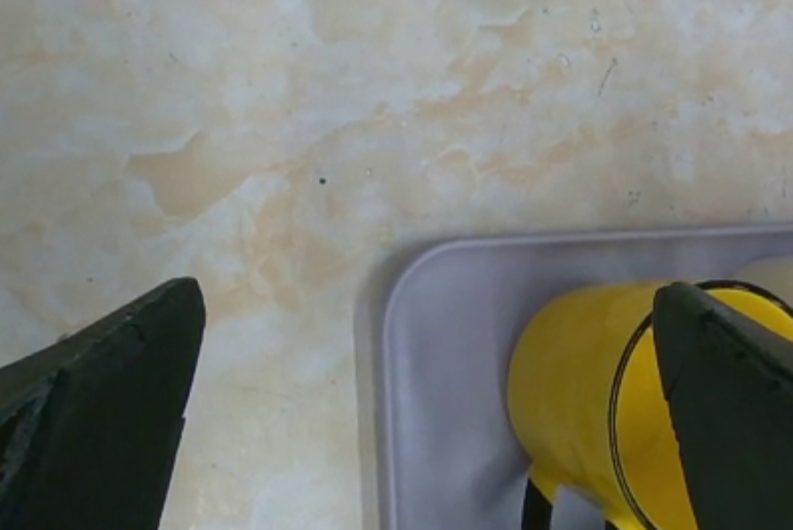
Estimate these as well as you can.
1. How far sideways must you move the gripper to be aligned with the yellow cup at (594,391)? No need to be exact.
right 5cm
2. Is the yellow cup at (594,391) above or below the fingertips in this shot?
below
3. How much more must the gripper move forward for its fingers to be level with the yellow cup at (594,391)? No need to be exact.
around 3cm
